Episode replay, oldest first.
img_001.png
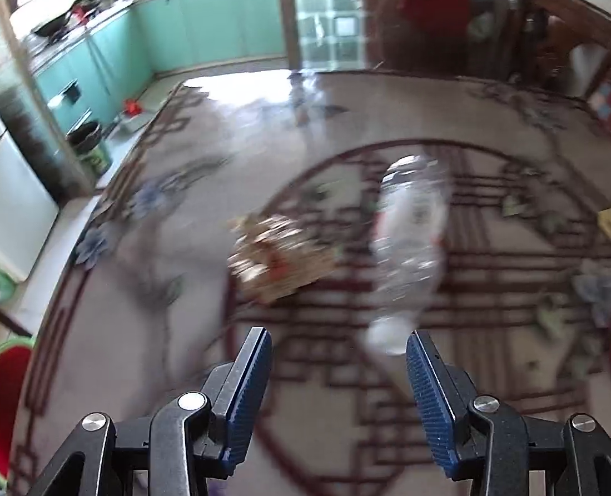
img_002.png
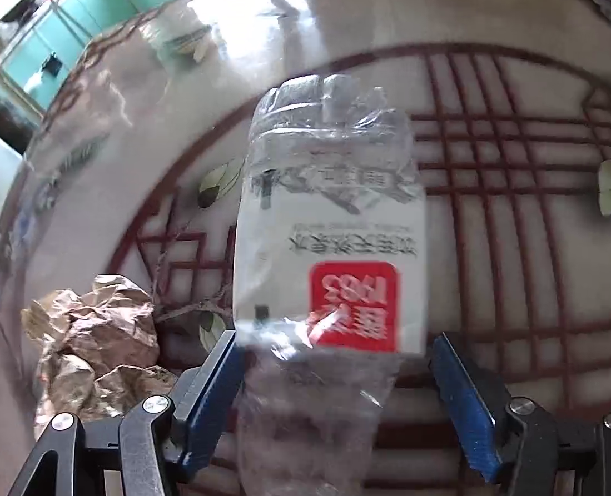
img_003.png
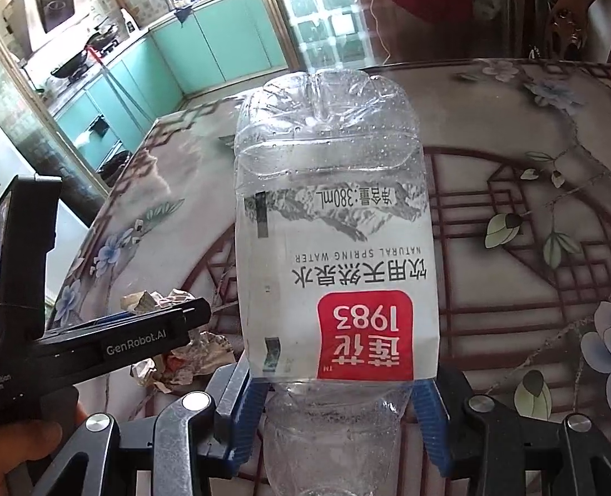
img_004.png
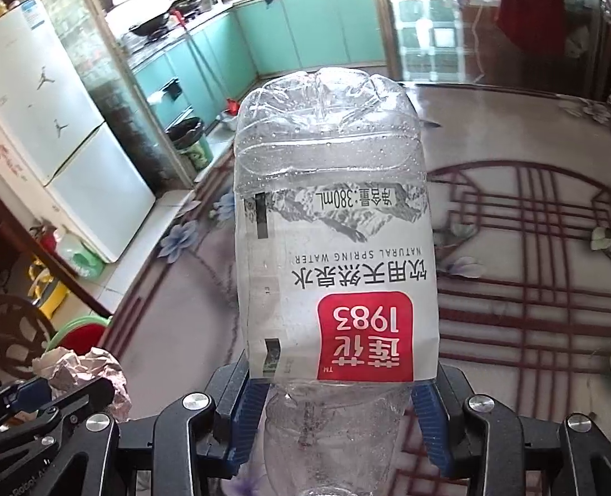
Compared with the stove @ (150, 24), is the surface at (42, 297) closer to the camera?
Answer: Yes
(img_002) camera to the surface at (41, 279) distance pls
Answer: About 7.8 inches from the camera.
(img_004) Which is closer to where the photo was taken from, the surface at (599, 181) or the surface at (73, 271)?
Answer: Looks like the surface at (599, 181).
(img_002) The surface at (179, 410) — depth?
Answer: About 3.0 inches from the camera.
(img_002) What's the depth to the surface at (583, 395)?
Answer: 3.6 inches or so.
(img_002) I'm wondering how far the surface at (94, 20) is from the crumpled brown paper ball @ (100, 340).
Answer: Roughly 97.3 inches.
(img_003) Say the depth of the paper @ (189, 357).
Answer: Roughly 9.1 inches from the viewpoint.
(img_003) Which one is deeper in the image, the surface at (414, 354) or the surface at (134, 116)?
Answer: The surface at (134, 116), it's more distant.
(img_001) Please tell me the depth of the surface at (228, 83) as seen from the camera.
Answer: I'd estimate 22.0 inches.
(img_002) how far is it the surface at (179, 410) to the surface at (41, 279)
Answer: Roughly 8.1 inches in a straight line.
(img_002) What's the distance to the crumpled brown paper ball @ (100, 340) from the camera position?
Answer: The crumpled brown paper ball @ (100, 340) sits about 4.7 inches away.
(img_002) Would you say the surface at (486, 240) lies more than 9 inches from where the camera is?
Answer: No
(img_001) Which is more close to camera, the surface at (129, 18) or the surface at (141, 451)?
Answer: I'd say the surface at (141, 451).
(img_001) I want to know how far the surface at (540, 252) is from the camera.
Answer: About 11.4 inches.
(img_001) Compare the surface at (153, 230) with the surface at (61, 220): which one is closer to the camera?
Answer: The surface at (153, 230) is in front.
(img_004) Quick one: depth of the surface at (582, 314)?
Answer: 8.6 inches, roughly.
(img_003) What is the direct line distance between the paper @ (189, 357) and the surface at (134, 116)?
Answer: It's about 89.0 inches.
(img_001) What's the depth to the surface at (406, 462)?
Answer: I'd say 8.0 inches.
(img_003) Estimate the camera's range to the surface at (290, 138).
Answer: Maybe 3.6 inches.
